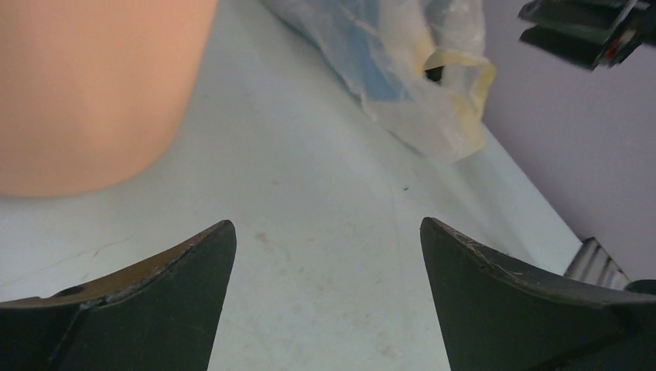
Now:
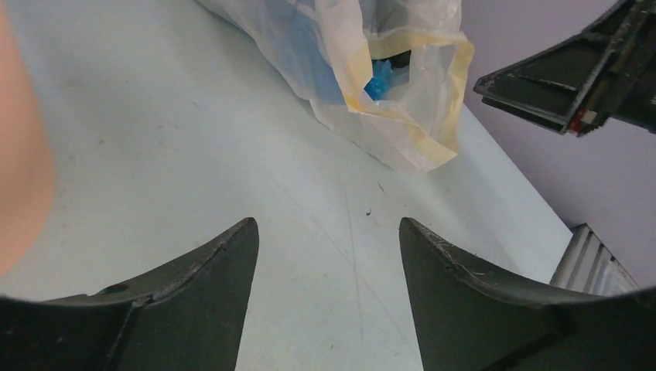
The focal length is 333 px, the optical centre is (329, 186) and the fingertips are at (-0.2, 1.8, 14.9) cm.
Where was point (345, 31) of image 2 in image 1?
[411, 19]
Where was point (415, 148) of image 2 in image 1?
[457, 124]
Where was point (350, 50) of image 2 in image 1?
[414, 32]
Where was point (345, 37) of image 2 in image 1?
[411, 23]
